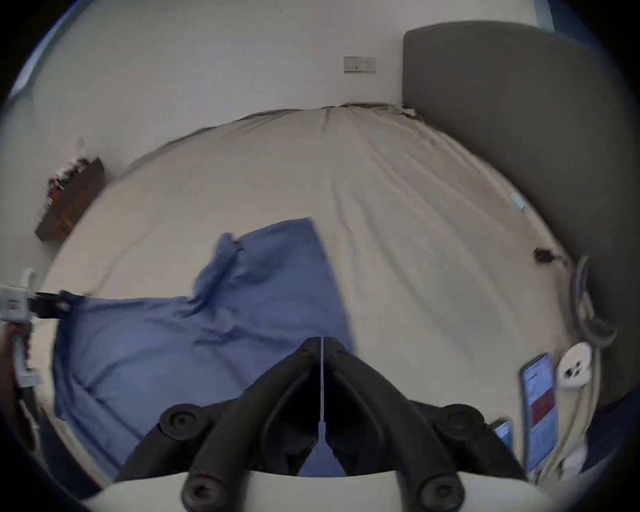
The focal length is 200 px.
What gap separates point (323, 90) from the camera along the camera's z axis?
2.776ft

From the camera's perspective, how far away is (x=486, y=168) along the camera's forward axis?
1.347ft

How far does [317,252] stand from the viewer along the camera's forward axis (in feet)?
0.866

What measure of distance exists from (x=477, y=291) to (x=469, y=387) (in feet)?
0.423

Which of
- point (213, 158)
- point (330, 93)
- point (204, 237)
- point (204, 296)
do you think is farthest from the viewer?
point (330, 93)

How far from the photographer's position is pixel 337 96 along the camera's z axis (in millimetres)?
876

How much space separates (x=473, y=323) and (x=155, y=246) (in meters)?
0.545

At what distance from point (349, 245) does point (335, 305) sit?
0.093 metres

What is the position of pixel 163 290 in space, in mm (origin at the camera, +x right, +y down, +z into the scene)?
(-245, 53, 245)

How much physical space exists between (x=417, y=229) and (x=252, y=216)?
10.84 inches

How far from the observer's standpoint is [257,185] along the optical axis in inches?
15.54

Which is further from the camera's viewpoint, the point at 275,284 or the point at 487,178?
the point at 487,178

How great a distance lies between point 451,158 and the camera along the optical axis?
0.447 m

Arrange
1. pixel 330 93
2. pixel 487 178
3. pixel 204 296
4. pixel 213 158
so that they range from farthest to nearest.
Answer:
pixel 330 93 → pixel 213 158 → pixel 487 178 → pixel 204 296

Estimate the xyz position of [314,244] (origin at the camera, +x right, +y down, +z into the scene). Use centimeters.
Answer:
(-0.7, -1.6, 27.3)

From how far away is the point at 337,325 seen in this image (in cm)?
20.5

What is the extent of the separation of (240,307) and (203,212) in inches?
9.84

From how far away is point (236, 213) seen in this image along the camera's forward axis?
34.2 centimetres

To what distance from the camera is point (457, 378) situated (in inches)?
6.10

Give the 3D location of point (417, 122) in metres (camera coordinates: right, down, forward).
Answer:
(0.436, -0.600, 0.688)

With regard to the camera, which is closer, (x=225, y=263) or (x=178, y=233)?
(x=225, y=263)

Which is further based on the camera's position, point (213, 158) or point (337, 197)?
point (213, 158)

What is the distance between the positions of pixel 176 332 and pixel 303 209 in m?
0.271
